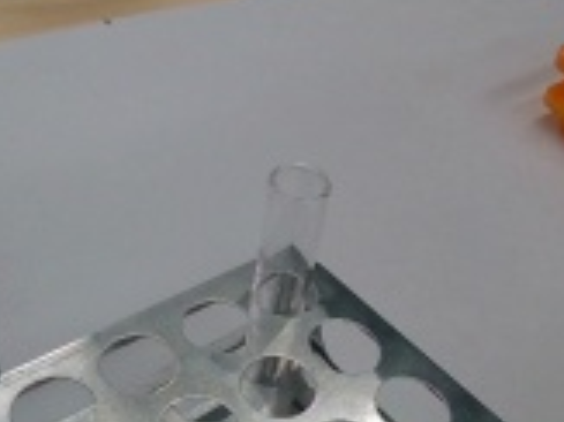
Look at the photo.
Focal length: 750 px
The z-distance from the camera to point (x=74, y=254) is 30.4 cm.
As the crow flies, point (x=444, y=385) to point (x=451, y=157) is 23.7 cm.
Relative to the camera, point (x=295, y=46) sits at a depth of 47.9 cm.
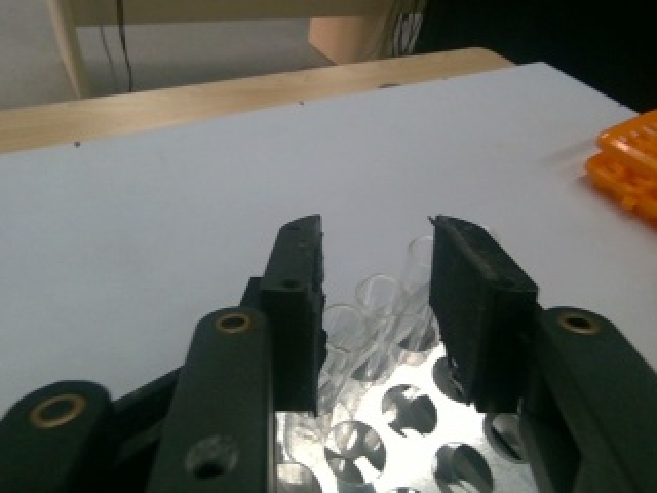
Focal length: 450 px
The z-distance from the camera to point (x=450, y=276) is 10.0 cm.
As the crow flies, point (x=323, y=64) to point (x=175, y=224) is 198.7 cm.
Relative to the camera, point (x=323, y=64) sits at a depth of 208.7 cm.
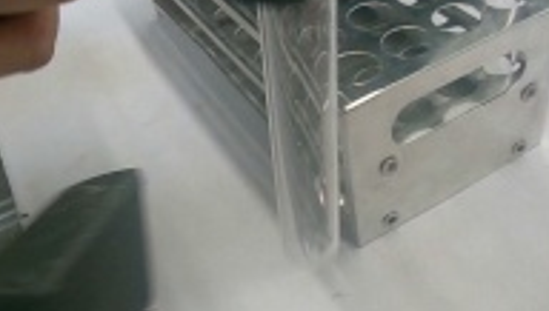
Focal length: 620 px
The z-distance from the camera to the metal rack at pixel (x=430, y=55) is 22.1 cm.
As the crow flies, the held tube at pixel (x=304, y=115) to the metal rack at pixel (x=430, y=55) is 10.8 cm.
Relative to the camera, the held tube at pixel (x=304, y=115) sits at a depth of 12.9 cm.
